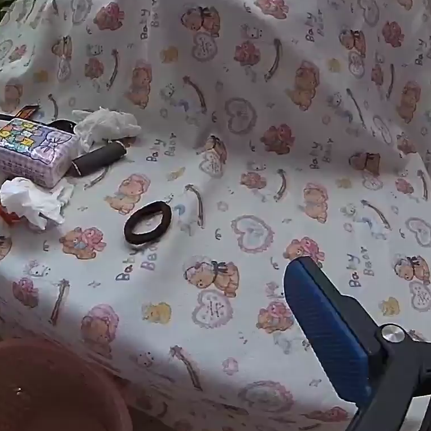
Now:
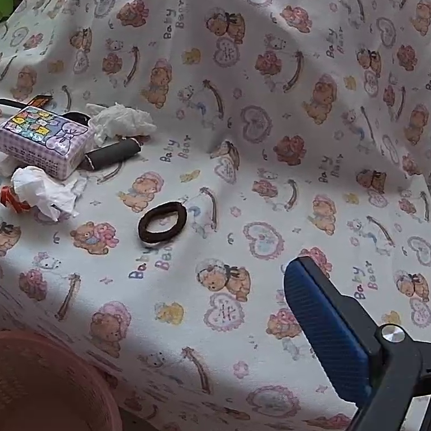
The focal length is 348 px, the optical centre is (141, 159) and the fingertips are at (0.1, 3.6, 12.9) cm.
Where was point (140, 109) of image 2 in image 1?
[124, 111]
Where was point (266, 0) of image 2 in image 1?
out of view
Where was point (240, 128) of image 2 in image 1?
[225, 121]
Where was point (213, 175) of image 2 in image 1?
[198, 172]
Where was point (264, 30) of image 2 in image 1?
[239, 20]
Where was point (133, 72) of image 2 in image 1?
[115, 74]
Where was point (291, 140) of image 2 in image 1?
[277, 129]
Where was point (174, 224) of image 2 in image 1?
[158, 224]
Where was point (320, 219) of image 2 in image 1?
[311, 207]
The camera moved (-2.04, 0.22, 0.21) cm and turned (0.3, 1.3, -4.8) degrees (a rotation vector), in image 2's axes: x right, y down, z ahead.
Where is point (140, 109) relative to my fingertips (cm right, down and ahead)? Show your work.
In image 1: (124, 111)
Lens distortion: small
Corrected for the turn = (124, 111) rotated by (-0.3, -1.3, 4.8) degrees = (120, 111)
Parallax in x = 120 - 140 = -20 px
Pixels from centre = 120 - 141 = -21 px
Depth = (focal length · move right - pixels from centre · move ahead) / parallax = (348 · (-2.04) - (-21) · 0.21) / (-20) = (-709.92 - (-4.41)) / (-20) = -705.51 / (-20) = 35.3 cm
Right of the camera = (x - centre x) · depth / focal length = (140 - 141) · 35.3 / 348 = -0.1 cm
Down from the camera = (y - centre y) · depth / focal length = (109 - 159) · 35.3 / 348 = -5.1 cm
Offset = (right, down, depth) - fingertips = (-0.1, -5.1, 35.3) - (0.1, 3.6, 12.9) = (-0.2, -8.7, 22.4) cm
Between the fingers? no
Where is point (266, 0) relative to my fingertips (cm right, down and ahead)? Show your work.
In image 1: out of view, so can't triangulate
Estimated depth ≈ 28.4 cm
Right of the camera ≈ 11.7 cm
Down from the camera ≈ -14.7 cm
Offset = (right, down, depth) - fingertips = (11.7, -14.7, 28.4) - (0.1, 3.6, 12.9) = (11.6, -18.3, 15.5) cm
Between the fingers? no
